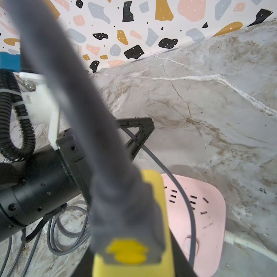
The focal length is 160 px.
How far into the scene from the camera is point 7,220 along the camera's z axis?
117 millimetres

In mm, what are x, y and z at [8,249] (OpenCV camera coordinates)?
(-273, 217, 317)

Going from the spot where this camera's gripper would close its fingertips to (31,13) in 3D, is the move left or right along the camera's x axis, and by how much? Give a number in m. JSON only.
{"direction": "left", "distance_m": 0.028}

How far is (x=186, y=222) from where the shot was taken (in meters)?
0.189

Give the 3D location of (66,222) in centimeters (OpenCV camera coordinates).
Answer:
(-13.9, 15.1, 29.4)

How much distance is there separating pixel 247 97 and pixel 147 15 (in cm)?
28.7

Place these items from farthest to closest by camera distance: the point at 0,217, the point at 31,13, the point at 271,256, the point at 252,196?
1. the point at 252,196
2. the point at 271,256
3. the point at 0,217
4. the point at 31,13

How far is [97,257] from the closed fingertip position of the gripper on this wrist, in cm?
3.8

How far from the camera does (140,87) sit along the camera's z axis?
384 mm

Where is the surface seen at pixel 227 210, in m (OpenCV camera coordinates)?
(0.114, 0.086, 0.203)

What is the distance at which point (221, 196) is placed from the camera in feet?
0.613

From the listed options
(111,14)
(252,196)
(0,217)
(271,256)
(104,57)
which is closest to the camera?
(0,217)

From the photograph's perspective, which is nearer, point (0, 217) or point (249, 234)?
point (0, 217)

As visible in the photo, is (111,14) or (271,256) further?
(111,14)

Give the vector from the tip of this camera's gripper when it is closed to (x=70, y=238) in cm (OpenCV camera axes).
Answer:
(-12.1, 11.8, 18.1)

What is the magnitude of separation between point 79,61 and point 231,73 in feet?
1.052

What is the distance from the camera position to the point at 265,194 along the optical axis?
0.642 ft

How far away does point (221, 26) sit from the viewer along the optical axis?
36.6 cm

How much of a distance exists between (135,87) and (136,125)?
0.778ft

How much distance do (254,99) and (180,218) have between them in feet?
0.687

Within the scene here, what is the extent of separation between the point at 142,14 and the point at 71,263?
19.69 inches

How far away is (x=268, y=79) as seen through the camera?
0.850ft

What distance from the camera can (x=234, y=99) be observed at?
26.8cm

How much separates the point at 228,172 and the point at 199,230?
8.8 centimetres

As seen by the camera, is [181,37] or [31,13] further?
[181,37]

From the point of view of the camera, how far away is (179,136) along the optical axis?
0.914ft

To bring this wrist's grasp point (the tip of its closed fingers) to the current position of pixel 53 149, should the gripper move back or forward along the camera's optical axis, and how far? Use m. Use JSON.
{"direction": "forward", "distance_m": 0.040}
